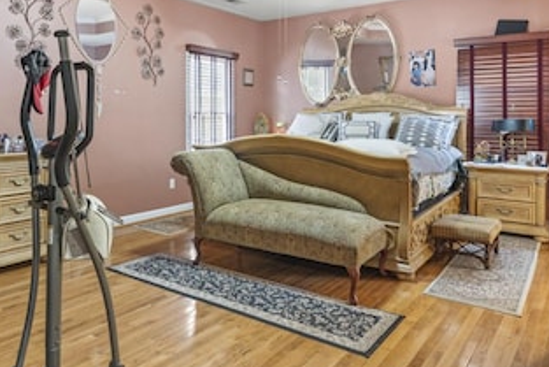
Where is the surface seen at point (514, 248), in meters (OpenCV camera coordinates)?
(2.11, 0.53, 4.42)

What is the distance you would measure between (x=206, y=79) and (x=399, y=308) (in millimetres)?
3928

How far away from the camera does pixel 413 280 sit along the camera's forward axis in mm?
3533

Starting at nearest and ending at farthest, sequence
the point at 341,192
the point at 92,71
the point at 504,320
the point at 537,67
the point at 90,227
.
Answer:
the point at 92,71 → the point at 90,227 → the point at 504,320 → the point at 341,192 → the point at 537,67

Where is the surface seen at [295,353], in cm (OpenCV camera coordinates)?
(9, 83, 247)

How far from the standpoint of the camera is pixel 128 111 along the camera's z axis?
490cm

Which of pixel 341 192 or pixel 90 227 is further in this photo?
pixel 341 192

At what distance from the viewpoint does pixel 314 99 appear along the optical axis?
633 centimetres

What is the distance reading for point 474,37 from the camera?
520 cm

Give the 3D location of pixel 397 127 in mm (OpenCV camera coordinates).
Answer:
(1416, -699, 5499)

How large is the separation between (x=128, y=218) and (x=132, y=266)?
5.07ft

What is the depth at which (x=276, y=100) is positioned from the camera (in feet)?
22.1

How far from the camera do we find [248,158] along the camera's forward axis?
403 centimetres

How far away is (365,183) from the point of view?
3551mm

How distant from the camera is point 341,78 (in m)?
6.11

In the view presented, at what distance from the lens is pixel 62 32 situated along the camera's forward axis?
1581 millimetres

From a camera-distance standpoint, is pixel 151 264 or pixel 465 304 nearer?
pixel 465 304

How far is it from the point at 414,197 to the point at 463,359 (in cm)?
127

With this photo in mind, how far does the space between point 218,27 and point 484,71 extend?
328 cm

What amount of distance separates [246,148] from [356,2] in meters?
2.99

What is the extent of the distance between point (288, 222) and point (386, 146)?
1530 mm

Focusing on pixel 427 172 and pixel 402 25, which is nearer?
pixel 427 172

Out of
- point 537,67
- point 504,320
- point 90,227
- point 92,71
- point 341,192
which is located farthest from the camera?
point 537,67
